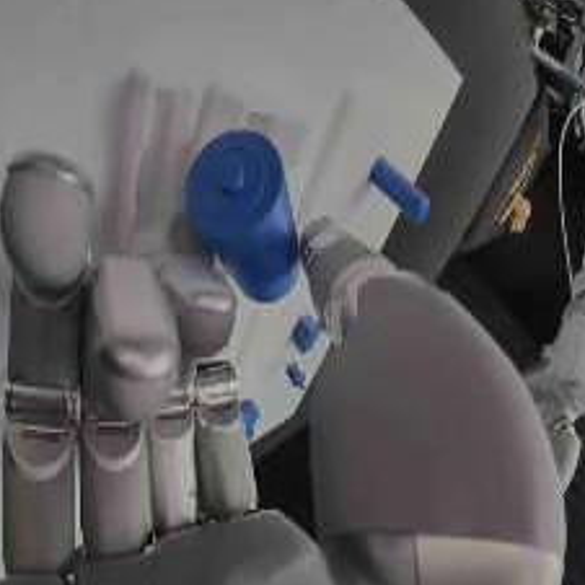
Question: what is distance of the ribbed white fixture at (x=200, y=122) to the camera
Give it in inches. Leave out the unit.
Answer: 5.0

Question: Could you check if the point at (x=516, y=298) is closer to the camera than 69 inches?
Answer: No.

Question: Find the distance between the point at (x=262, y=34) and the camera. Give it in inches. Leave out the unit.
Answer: 4.9

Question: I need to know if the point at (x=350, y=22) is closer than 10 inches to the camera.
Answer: Yes.

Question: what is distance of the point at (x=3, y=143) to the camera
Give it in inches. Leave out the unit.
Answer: 3.1

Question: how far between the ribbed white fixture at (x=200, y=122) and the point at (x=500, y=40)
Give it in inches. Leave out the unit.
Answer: 13.2

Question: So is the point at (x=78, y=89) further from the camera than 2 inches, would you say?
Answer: Yes.

